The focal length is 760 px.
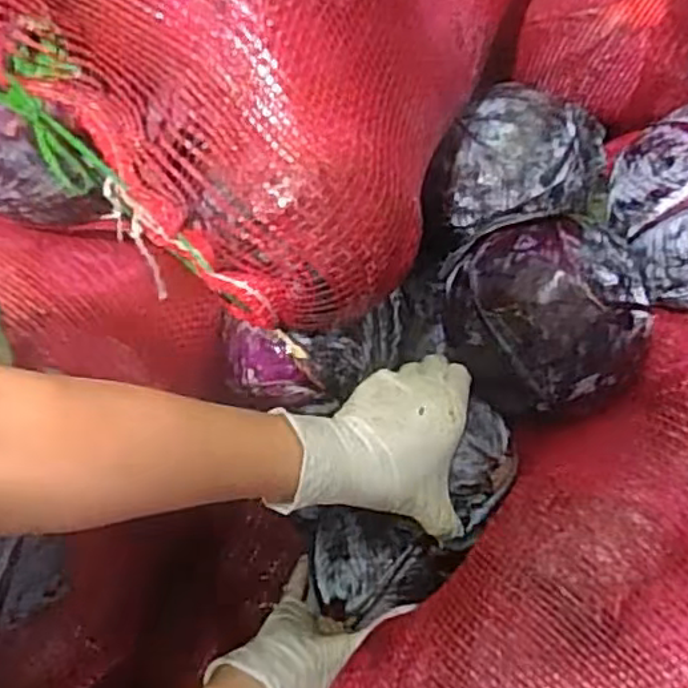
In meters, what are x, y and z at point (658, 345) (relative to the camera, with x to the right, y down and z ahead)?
(0.222, 0.001, 0.542)

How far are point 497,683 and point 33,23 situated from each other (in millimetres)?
448

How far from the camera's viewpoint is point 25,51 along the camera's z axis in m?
0.43

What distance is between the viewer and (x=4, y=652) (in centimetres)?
42.2

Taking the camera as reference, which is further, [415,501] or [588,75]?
[588,75]

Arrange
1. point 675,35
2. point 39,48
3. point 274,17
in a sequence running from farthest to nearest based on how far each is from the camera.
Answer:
point 675,35, point 39,48, point 274,17

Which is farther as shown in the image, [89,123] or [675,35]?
[675,35]

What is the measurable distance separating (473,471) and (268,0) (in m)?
0.30

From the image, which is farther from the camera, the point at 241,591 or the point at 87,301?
the point at 241,591

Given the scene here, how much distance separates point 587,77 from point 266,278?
34.6 centimetres

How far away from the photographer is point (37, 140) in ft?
1.43

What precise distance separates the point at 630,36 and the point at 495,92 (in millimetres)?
111

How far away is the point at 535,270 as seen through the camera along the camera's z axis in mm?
474

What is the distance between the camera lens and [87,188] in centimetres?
46.0

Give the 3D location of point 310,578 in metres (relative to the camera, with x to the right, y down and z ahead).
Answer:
(-0.027, 0.186, 0.601)

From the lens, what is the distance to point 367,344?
1.691 feet

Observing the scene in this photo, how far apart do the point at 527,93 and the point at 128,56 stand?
0.30 meters

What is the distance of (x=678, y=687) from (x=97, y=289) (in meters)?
0.42

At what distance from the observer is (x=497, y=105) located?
562 millimetres

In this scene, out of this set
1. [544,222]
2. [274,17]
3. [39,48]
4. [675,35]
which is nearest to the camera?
[274,17]

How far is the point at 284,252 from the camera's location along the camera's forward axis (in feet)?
1.30

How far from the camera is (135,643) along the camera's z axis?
1.991ft

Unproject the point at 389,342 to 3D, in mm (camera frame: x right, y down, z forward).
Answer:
(31, -1, 528)
